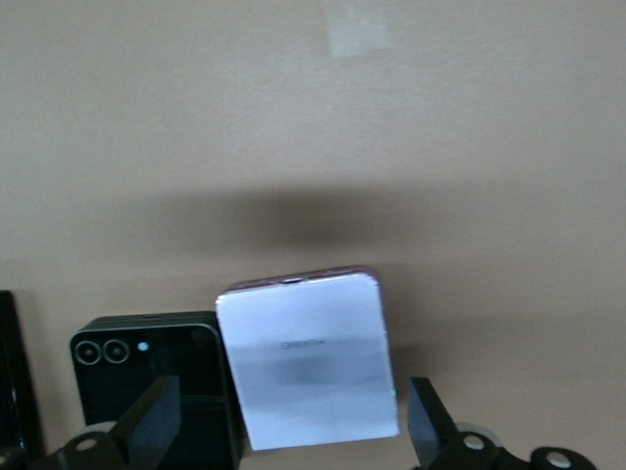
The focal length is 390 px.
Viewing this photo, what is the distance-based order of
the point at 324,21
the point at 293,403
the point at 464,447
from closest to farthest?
the point at 464,447 → the point at 324,21 → the point at 293,403

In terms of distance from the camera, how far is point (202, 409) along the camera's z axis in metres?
0.188

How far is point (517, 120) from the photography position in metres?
0.168

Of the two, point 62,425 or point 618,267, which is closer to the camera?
point 618,267

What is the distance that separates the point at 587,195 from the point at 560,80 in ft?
0.173

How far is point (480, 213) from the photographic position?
0.177 metres

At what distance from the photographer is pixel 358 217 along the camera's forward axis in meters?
0.180

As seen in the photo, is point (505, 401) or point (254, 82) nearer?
point (254, 82)

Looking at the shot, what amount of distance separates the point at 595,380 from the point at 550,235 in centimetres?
8.1

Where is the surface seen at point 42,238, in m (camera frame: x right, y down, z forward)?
(-0.130, 0.001, 0.187)

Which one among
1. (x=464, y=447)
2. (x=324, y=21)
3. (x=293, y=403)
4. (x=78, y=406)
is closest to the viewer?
(x=464, y=447)

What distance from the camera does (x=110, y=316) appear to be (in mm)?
194

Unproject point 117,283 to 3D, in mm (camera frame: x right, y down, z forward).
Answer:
(-96, 24, 191)

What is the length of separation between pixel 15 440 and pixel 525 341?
26.1 centimetres

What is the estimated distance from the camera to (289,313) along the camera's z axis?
174 mm

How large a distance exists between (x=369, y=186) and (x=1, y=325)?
18.8cm

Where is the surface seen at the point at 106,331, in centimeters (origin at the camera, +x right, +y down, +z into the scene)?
(-9.5, 4.4, 17.9)

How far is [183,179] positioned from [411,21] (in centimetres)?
12.0

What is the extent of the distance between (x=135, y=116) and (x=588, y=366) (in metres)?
0.248

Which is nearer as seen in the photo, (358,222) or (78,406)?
(358,222)

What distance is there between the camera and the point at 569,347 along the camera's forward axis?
18.8 centimetres

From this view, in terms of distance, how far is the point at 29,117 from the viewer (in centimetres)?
17.5

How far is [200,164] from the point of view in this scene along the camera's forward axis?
6.99 inches
